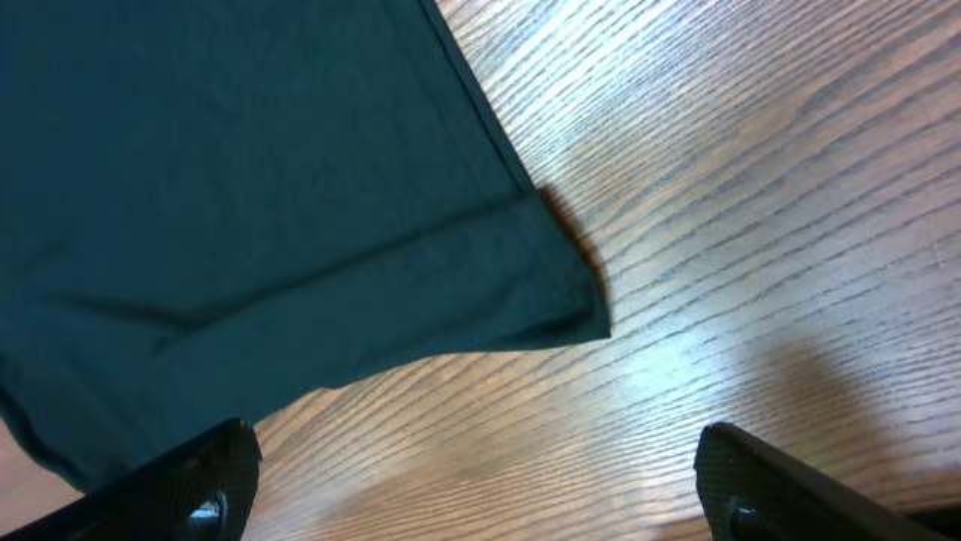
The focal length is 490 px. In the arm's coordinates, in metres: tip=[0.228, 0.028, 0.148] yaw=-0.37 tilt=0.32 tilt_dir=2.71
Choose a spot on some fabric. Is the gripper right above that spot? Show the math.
Fabric: at (278, 226)
Spot straight below the gripper: (583, 215)
Error right in the image ≈ -0.183 m
Error up in the image ≈ -0.026 m
Image right, in the arm's axes = (cos(yaw), sin(yaw)) = (cos(-0.37), sin(-0.37)) = (0.932, -0.362)
Image up, in the arm's axes = (-sin(yaw), cos(yaw)) = (0.362, 0.932)
Move = error right · image right + error up · image up = -0.183 · (0.932, -0.362) + (-0.026) · (0.362, 0.932) = (-0.180, 0.042) m
New position = tip + move = (0.228, 0.028) + (-0.180, 0.042) = (0.048, 0.070) m
Length of the move = √((-0.180)² + 0.042²) = 0.185 m
Lined up (within 0.02 m)? 0.185 ≥ 0.02, so no
